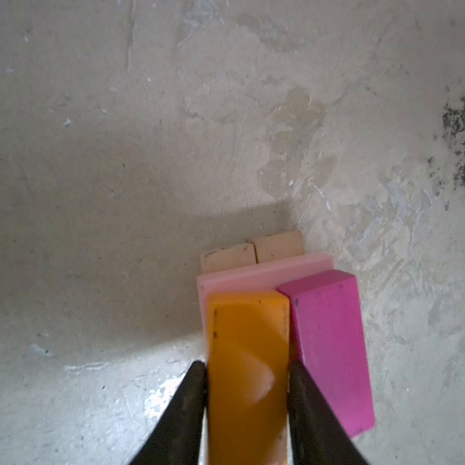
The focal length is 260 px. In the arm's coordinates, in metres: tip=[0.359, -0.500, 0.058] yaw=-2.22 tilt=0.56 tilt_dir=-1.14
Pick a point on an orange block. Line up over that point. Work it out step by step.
Orange block: at (247, 359)
Going straight down, the gripper lands at: (245, 380)
Offset right in the image: about -0.002 m
Offset up in the image: about 0.011 m
Image right, in the arm's axes = (cos(yaw), sin(yaw)) = (cos(-2.22), sin(-2.22)) = (-0.605, -0.797)
Image up, in the arm's axes = (-sin(yaw), cos(yaw)) = (0.797, -0.605)
Move = offset right * image right + offset up * image up = -0.002 * (-0.605, -0.797) + 0.011 * (0.797, -0.605) = (0.010, -0.005) m
Target = tip + move = (0.359, -0.500) + (0.010, -0.005) = (0.369, -0.505) m
Length of the move = sqrt(0.010^2 + (-0.005)^2) = 0.011 m
Lined up already (within 0.02 m)? 0.011 < 0.02, so yes
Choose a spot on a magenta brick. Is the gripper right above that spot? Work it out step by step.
Magenta brick: at (327, 334)
Going straight down, the gripper lands at: (245, 380)
Offset right in the image: about 0.031 m
Offset up in the image: about 0.014 m
Image right, in the arm's axes = (cos(yaw), sin(yaw)) = (cos(-2.22), sin(-2.22)) = (-0.605, -0.797)
Image up, in the arm's axes = (-sin(yaw), cos(yaw)) = (0.797, -0.605)
Move = offset right * image right + offset up * image up = 0.031 * (-0.605, -0.797) + 0.014 * (0.797, -0.605) = (-0.008, -0.033) m
Target = tip + move = (0.359, -0.500) + (-0.008, -0.033) = (0.351, -0.533) m
Length of the move = sqrt((-0.008)^2 + (-0.033)^2) = 0.034 m
Lined up (within 0.02 m)? 0.034 >= 0.02, so no
